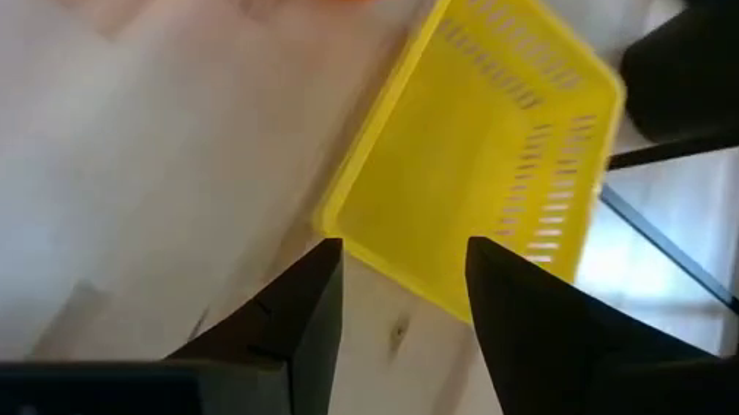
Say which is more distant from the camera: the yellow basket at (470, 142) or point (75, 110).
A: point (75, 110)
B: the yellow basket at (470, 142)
B
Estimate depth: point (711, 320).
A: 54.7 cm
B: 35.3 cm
B
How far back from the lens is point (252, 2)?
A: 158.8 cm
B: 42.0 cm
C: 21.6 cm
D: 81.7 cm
C
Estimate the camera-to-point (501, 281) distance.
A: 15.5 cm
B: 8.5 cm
B
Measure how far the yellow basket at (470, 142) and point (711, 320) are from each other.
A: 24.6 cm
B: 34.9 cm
A
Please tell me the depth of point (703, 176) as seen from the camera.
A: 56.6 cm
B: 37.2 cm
B
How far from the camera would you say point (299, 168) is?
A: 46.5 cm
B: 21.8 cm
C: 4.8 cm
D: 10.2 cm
B
